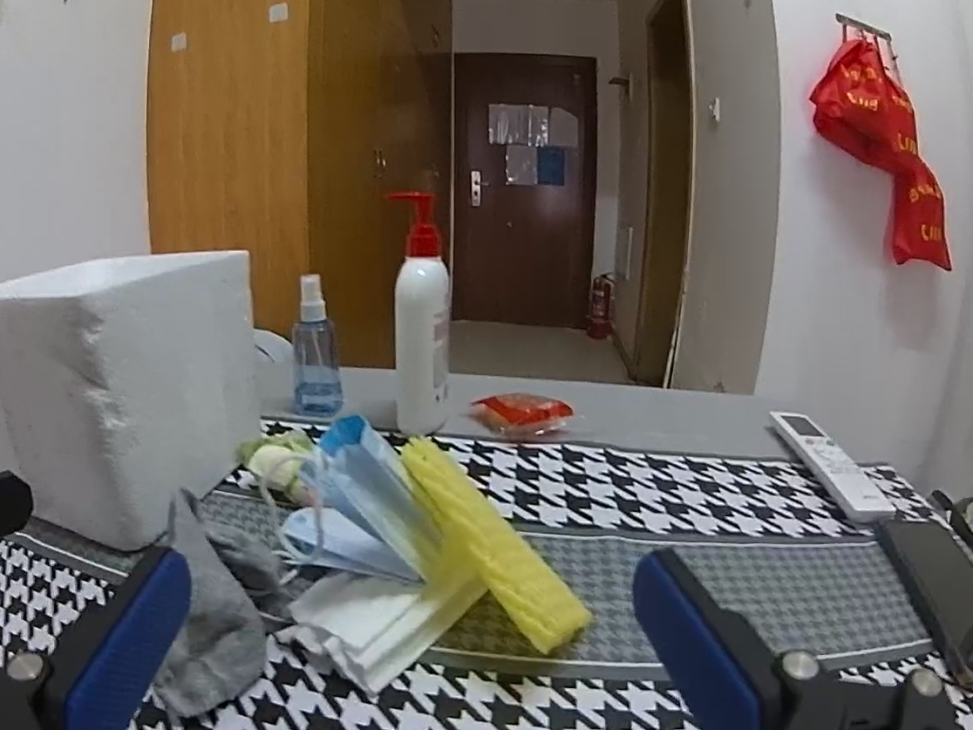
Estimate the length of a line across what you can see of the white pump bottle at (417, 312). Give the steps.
Physical size: about 4.5 cm
Edges: (394, 313), (450, 312)
Size in pixels = sqrt((450 - 394)^2 + (313 - 312)^2) = 56 px
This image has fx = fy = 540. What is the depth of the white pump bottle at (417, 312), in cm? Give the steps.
Depth = focal length * physical size / size in pixels = 540 * 4.5 / 56 = 43.4 cm
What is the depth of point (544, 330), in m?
3.836
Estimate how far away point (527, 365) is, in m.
3.069
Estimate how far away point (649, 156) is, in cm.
242.6
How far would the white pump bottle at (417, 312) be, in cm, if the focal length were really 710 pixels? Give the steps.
Depth = focal length * physical size / size in pixels = 710 * 4.5 / 56 = 57.1 cm
